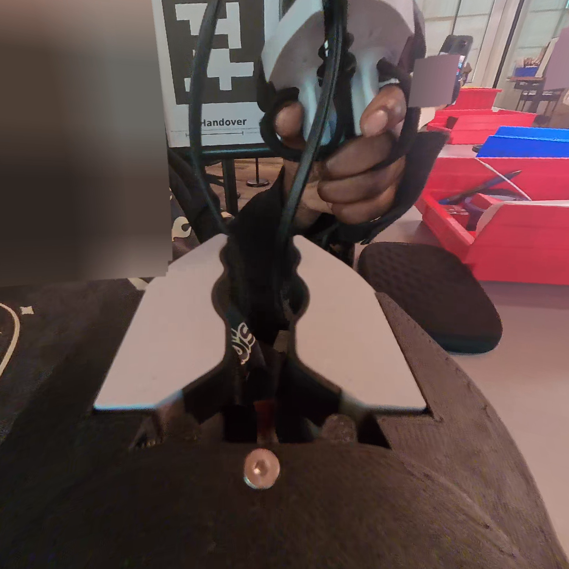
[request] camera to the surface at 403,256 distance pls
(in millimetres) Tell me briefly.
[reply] The camera is separated from the surface at 403,256 by 398 millimetres.
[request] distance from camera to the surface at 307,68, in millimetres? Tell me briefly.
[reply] The surface at 307,68 sits 124 millimetres from the camera.
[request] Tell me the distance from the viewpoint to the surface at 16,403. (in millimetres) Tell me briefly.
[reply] The camera is separated from the surface at 16,403 by 148 millimetres.
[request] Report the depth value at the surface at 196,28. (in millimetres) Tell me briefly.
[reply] The surface at 196,28 lies at roughly 418 millimetres from the camera.
